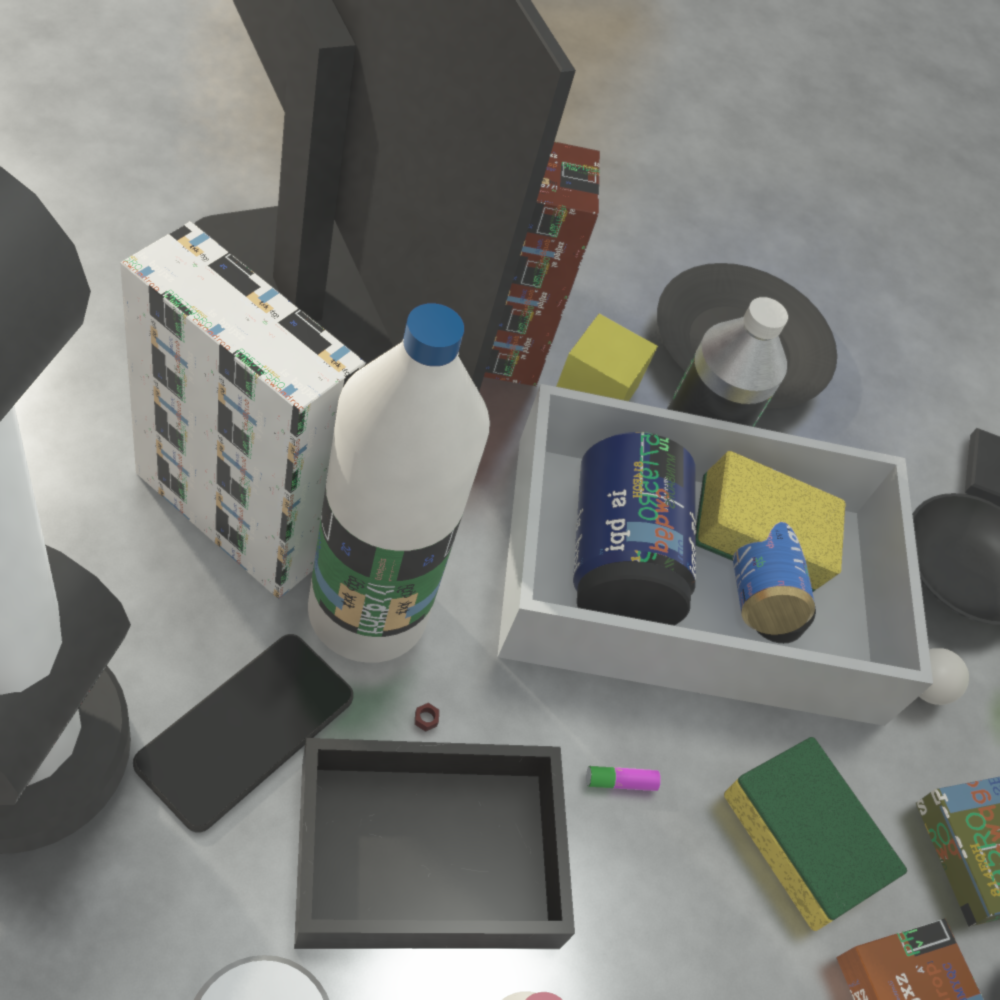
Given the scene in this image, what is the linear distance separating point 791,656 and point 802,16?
0.908 meters

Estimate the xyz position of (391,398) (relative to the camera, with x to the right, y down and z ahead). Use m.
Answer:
(-0.059, -0.055, 0.660)

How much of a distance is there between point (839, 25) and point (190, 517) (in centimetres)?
101.0

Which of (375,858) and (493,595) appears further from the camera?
(493,595)

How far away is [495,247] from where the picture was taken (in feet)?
2.225

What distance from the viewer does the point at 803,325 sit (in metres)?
1.128

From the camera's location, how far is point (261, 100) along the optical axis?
116.8cm

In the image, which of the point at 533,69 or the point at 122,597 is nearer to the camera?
the point at 533,69

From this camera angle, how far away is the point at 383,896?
0.777 meters

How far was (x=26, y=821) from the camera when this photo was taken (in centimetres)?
72.7

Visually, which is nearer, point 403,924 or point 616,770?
point 403,924

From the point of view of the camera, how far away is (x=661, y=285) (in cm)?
113.9

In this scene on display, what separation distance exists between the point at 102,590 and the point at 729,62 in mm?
982

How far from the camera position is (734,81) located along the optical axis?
1339 mm

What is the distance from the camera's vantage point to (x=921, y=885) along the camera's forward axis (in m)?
0.859

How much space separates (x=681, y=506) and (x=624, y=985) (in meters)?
0.329

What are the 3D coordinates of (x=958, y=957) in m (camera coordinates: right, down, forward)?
(0.301, 0.300, 0.803)
